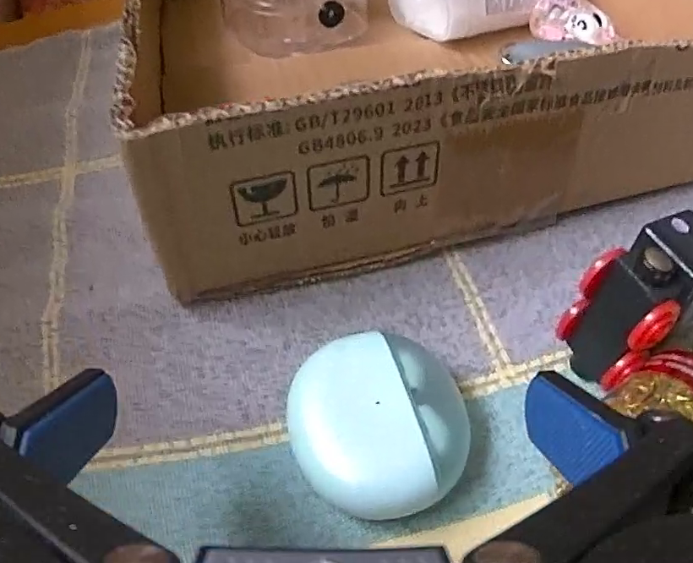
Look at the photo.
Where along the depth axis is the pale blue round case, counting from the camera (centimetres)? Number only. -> 16.9
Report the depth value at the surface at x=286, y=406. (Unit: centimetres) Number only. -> 18.3
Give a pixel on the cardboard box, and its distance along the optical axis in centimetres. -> x=498, y=182, 21.8 centimeters
